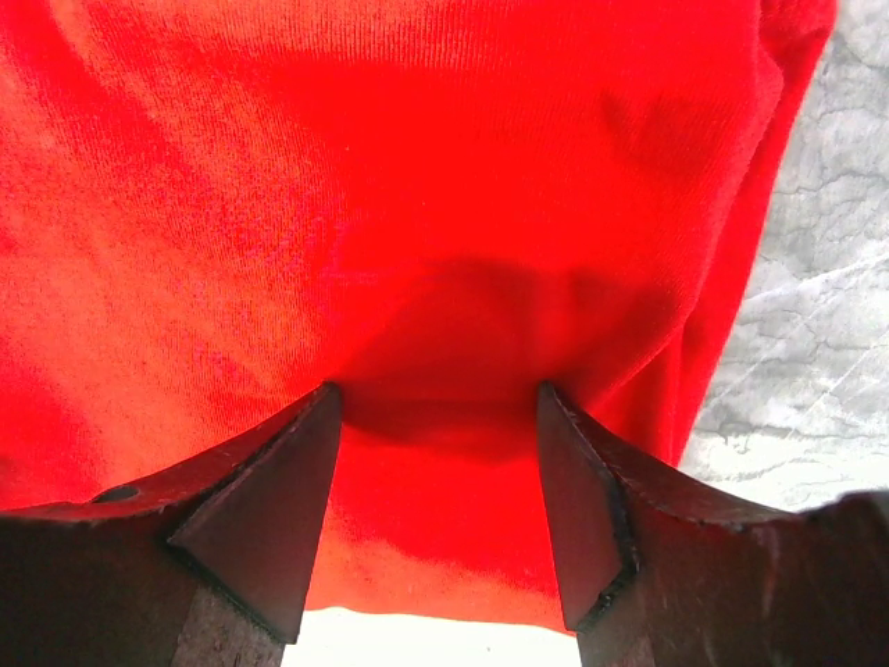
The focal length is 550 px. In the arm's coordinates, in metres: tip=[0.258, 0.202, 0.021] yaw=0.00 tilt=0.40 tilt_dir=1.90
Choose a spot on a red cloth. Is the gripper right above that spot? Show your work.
Red cloth: pixel (434, 204)
Spot straight below the gripper: (435, 398)
Gap right in the image ≈ 0.001 m
Gap up in the image ≈ 0.055 m
Image right, in the arm's axes = (cos(yaw), sin(yaw)) = (cos(0.00), sin(0.00)) = (1.000, 0.000)
Image up, in the arm's axes = (-sin(yaw), cos(yaw)) = (0.000, 1.000)
Move = gap right × image right + gap up × image up = 0.001 × (1.000, 0.000) + 0.055 × (0.000, 1.000) = (0.001, 0.055) m
Goal = tip + move = (0.258, 0.202) + (0.001, 0.055) = (0.259, 0.257) m
Distance to move = √(0.001² + 0.055²) = 0.055 m
Lined up (within 0.02 m)? 0.055 ≥ 0.02, so no
